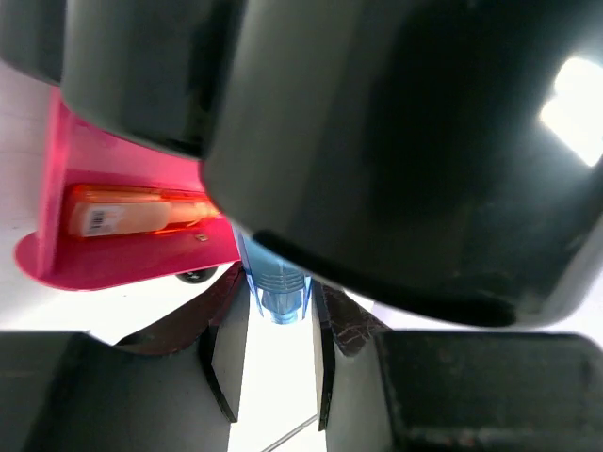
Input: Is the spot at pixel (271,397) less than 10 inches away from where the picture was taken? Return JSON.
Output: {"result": false}
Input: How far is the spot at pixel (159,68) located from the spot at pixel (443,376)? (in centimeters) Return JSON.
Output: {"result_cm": 7}
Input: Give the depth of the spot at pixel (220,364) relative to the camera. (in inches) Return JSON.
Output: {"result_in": 4}
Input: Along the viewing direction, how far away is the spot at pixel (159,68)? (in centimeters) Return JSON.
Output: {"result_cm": 7}
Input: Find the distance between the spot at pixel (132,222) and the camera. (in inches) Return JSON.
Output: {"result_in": 7}
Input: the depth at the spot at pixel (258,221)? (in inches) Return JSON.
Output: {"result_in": 2}
